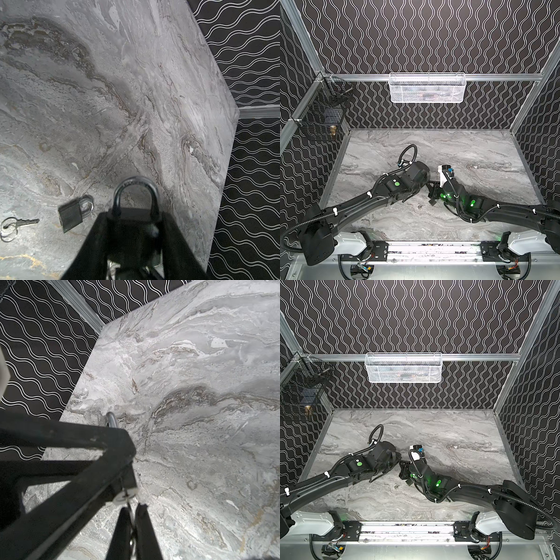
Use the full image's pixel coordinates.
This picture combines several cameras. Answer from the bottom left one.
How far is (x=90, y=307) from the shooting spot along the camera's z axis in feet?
2.231

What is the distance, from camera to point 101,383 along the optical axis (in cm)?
50.8

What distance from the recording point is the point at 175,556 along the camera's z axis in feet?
0.734

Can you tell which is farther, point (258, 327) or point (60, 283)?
point (60, 283)

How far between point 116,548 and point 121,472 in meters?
0.028

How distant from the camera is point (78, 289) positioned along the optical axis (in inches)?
24.76

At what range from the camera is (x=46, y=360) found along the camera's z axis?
1.951 feet

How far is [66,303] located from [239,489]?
29.75 inches

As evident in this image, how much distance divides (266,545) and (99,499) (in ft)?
0.616

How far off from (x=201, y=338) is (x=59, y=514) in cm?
37.2

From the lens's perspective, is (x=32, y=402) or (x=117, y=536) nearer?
(x=117, y=536)

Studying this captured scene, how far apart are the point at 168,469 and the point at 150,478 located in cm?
3.4

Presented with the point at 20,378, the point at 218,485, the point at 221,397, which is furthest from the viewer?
the point at 20,378

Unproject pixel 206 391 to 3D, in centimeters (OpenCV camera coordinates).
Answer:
(10.8, -4.4, 29.4)

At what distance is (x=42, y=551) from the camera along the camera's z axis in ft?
0.189

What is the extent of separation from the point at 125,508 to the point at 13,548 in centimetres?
5.0

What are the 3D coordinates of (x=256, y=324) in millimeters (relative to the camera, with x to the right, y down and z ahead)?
(187, -144, 291)

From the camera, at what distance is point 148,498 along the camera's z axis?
276 millimetres

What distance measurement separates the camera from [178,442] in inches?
11.24

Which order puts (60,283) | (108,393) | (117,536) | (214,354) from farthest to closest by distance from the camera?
(60,283) > (108,393) > (214,354) > (117,536)

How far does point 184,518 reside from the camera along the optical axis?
23.6 cm

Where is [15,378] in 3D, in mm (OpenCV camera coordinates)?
(-381, -120, 526)
